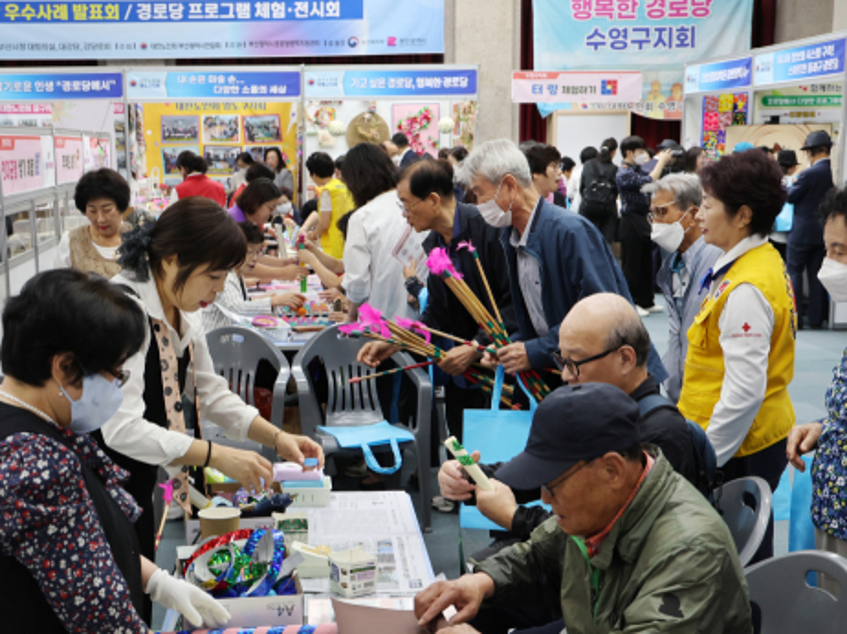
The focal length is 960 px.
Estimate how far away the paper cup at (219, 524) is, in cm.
224.4
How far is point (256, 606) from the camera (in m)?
1.866
